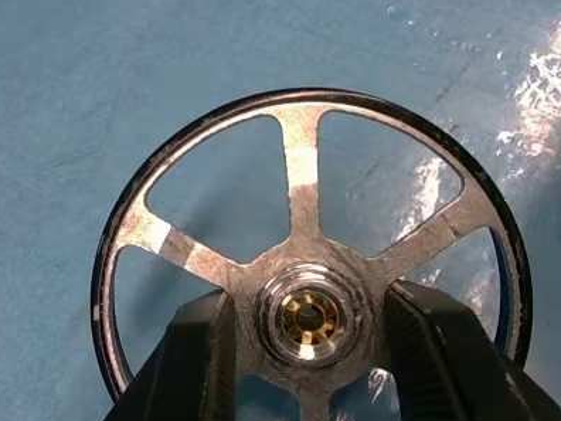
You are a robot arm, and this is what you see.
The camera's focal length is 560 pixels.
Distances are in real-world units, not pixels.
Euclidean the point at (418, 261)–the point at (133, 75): 13 cm.
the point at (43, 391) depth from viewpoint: 14 cm.
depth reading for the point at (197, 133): 10 cm.
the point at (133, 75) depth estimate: 19 cm.
